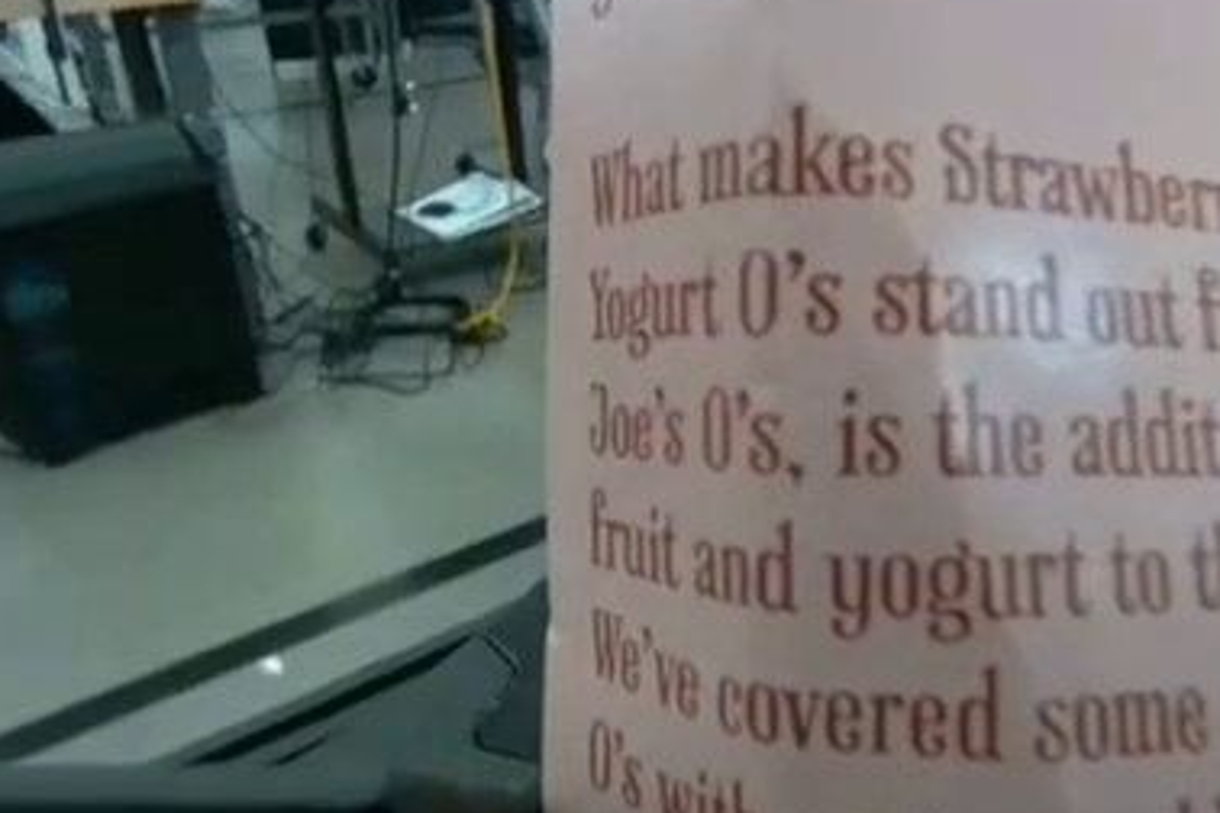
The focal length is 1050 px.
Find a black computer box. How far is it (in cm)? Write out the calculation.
Pixel: (91, 295)
Edges: (69, 210), (144, 430)
Span in the image = √((144 - 69)² + (430 - 210)²) = 232 px
True span ≈ 44.8 cm
Distance from the camera = focal length · true span / span in the image = 1050 · 44.8 / 232 = 202.8 cm
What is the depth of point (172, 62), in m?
2.23
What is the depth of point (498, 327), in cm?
256.6
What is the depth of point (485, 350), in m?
2.45
